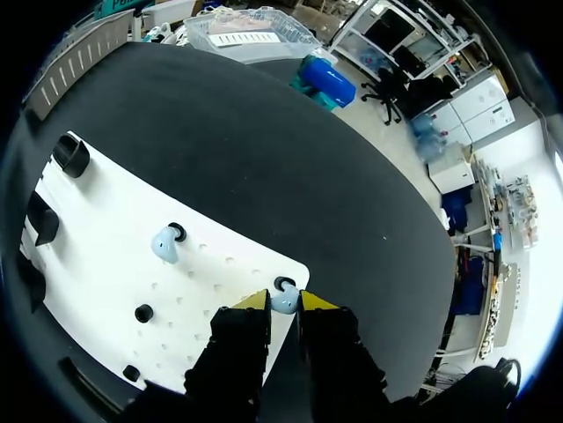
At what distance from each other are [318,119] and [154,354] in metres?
0.275

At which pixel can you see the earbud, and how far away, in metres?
(283, 303), 0.085 metres

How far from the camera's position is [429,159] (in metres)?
1.797

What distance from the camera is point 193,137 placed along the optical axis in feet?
0.435

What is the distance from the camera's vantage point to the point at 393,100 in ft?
5.641

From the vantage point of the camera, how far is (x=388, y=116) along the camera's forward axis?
176.8cm

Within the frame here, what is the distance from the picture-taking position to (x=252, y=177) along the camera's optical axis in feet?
0.476

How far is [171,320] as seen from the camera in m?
0.094

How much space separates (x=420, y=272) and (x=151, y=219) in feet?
1.045

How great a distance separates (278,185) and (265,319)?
10.7 centimetres

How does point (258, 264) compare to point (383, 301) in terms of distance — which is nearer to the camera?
point (258, 264)

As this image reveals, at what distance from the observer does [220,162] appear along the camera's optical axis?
138mm

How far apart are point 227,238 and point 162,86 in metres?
0.184

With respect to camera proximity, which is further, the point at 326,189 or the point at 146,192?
the point at 326,189

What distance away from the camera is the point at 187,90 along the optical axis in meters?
0.139

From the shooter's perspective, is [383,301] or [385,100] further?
[385,100]

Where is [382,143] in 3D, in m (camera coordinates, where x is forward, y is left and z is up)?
(1.541, -0.957, 0.772)

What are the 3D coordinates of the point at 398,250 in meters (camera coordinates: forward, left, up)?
(0.196, -0.138, -0.036)

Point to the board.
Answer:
[106, 233]
